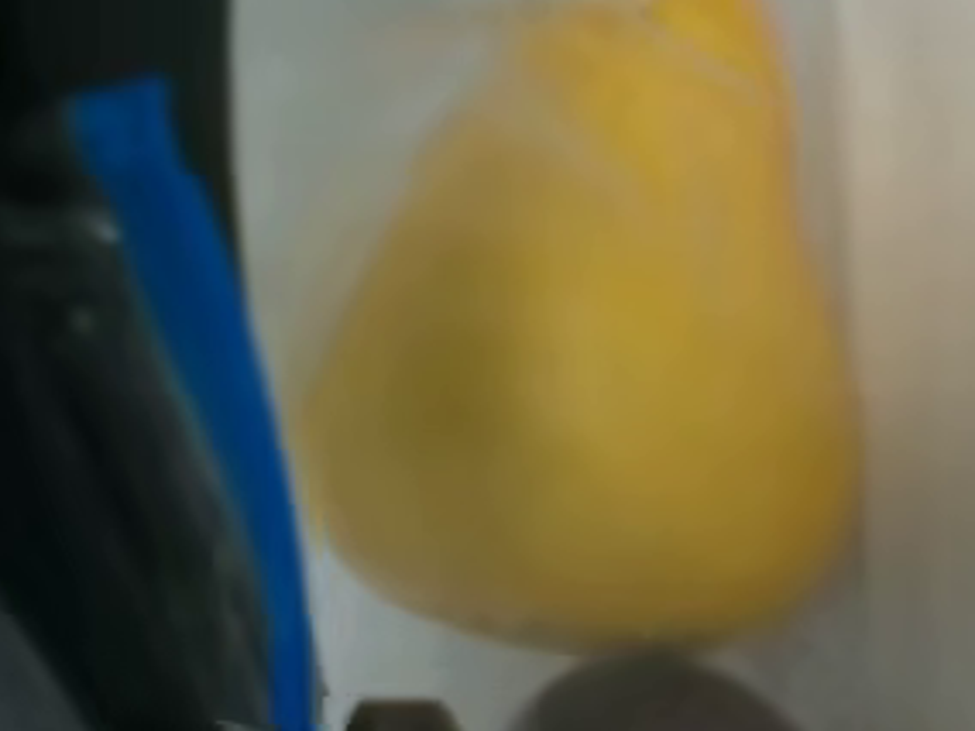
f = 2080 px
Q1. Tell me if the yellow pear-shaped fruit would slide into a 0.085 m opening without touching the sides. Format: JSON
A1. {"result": true}

